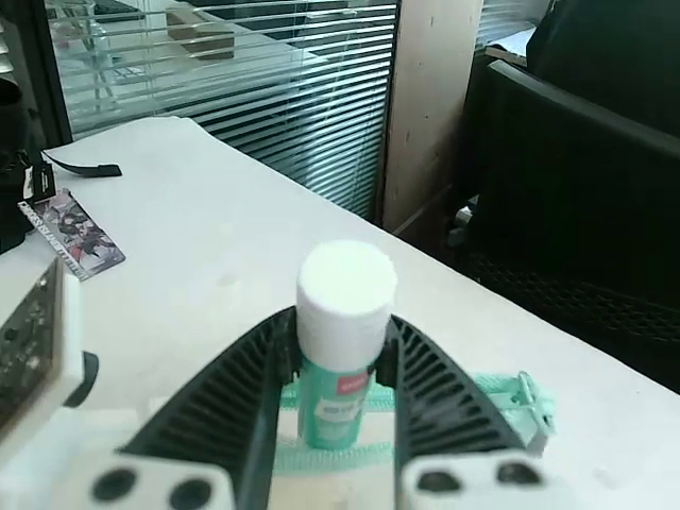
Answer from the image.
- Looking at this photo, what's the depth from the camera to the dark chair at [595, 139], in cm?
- 61.4 cm
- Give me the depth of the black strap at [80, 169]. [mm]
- 527 mm
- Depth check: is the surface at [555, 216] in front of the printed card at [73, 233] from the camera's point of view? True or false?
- false
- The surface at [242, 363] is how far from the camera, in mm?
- 113 mm
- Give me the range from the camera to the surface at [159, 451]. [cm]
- 8.5 cm
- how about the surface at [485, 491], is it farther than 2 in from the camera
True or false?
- true
